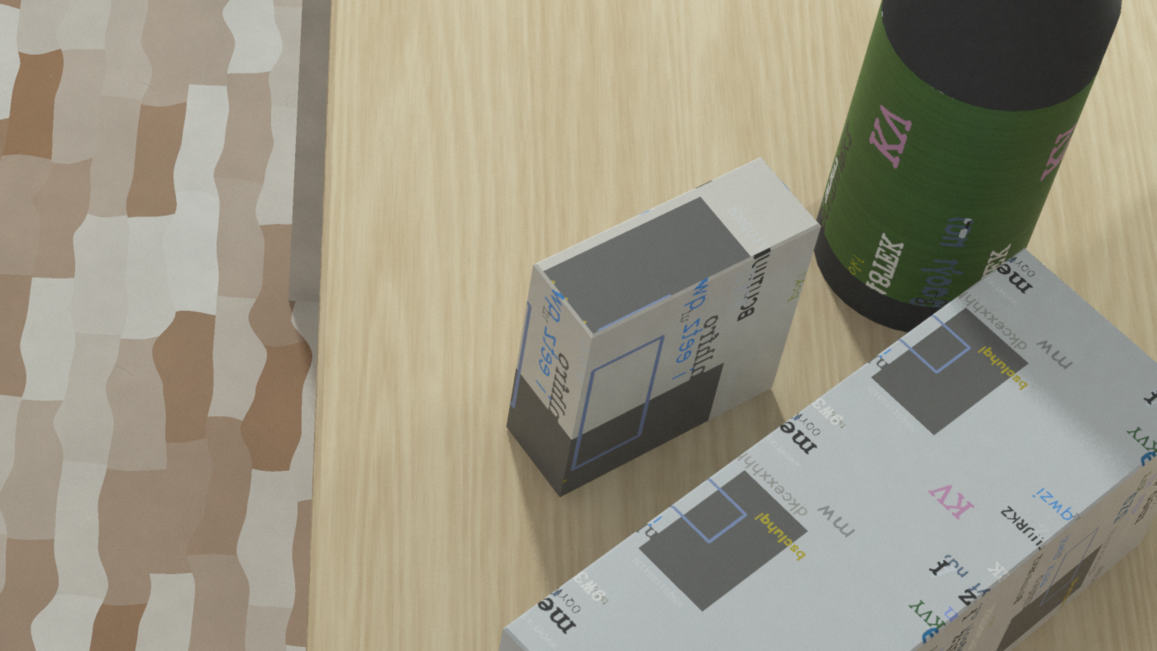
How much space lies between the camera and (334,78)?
913 mm

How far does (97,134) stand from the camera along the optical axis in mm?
1787

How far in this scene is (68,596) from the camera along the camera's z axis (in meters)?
1.584

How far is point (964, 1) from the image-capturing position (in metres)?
0.769

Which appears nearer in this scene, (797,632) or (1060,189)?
(797,632)

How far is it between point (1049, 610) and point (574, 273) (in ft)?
0.581

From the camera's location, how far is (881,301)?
869mm

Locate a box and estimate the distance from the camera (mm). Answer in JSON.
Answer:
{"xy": [658, 324], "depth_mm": 775}

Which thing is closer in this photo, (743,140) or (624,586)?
(624,586)

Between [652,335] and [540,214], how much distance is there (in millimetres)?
121

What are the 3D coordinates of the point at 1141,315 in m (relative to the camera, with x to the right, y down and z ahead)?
(0.185, -0.003, 0.892)

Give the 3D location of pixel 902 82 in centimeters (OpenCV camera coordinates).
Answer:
(9.5, -7.1, 79.9)

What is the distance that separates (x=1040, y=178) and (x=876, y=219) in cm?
5.3

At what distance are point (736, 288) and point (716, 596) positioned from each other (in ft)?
0.346

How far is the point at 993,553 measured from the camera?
0.741 m

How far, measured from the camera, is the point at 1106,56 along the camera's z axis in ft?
3.145

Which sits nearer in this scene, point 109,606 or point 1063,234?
point 1063,234

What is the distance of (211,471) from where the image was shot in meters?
1.645
